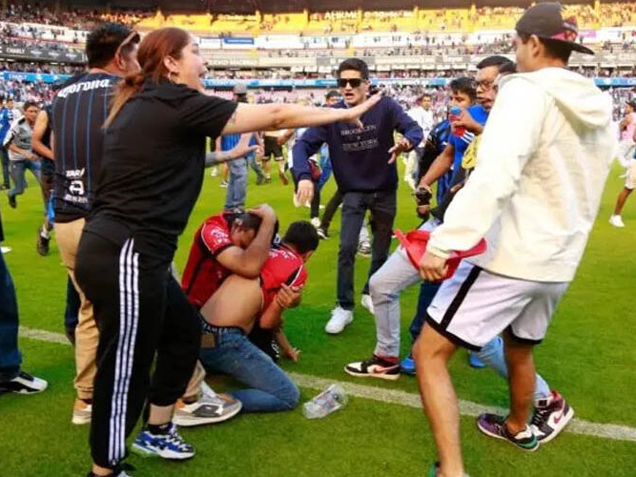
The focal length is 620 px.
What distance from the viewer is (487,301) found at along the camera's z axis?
2523 millimetres

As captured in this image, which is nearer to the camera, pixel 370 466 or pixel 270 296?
pixel 370 466

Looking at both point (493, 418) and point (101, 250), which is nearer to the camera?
point (101, 250)

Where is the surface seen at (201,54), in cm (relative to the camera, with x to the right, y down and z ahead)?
(-48, -76, 257)

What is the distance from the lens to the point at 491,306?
252 centimetres

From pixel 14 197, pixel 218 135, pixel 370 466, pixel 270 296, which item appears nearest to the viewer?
pixel 218 135

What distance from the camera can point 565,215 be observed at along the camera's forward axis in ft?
8.06

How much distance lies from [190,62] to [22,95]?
1759 inches

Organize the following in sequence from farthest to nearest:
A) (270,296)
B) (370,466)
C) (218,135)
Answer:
(270,296), (370,466), (218,135)

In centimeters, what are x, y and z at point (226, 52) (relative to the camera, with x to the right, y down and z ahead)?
(-859, -1741, 5811)

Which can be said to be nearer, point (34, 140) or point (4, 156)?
point (34, 140)

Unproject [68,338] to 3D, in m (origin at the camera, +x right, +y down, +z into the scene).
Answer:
(-1.79, 0.71, 4.43)

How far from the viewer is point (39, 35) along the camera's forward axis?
2042 inches

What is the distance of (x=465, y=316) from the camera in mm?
2544

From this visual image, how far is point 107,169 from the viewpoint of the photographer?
94.4 inches

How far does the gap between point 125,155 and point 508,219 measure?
1.51 meters

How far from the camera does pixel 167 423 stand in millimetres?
2988

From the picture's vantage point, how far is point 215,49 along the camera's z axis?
5826 cm

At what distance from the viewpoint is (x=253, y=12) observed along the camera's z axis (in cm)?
6284

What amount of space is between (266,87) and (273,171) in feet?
129

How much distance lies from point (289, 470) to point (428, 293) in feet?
5.21

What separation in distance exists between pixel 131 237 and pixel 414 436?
5.97ft

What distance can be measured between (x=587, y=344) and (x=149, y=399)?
3.21m
